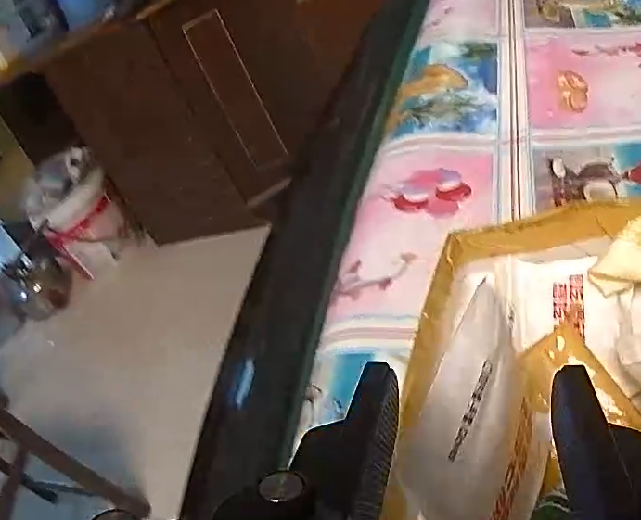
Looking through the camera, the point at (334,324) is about 1.0 ft away.
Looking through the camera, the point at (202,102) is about 4.7 ft away.
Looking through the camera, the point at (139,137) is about 4.9 ft away.
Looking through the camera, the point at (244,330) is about 1.1 ft away.
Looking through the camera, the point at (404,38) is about 1.6 ft away.
